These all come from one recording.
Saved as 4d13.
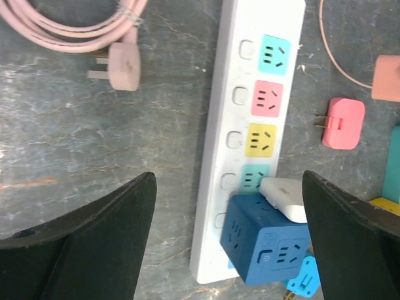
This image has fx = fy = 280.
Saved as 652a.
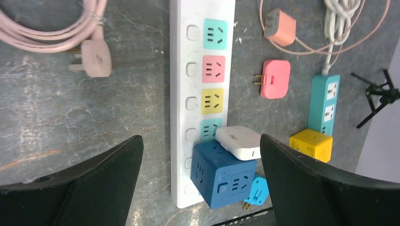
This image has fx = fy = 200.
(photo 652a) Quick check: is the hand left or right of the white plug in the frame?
right
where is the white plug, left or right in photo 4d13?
right
